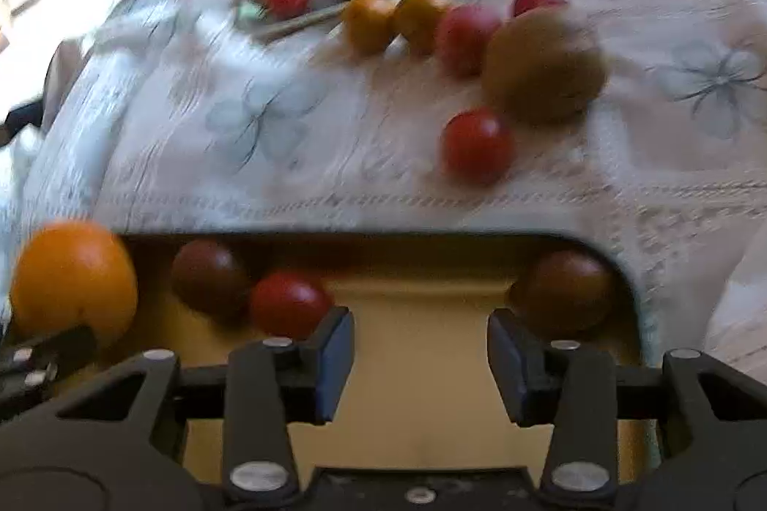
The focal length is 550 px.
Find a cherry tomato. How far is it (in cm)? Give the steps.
Position in the image: (476, 140)
Opposite edges: (478, 108), (478, 184)
Span in the image = 184 - 108 = 76 px
True span ≈ 3.5 cm
Distance from the camera = focal length * true span / span in the image = 550 * 3.5 / 76 = 25.3 cm
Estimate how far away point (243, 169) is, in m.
0.293
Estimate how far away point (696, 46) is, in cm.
26.8
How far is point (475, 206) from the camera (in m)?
0.248
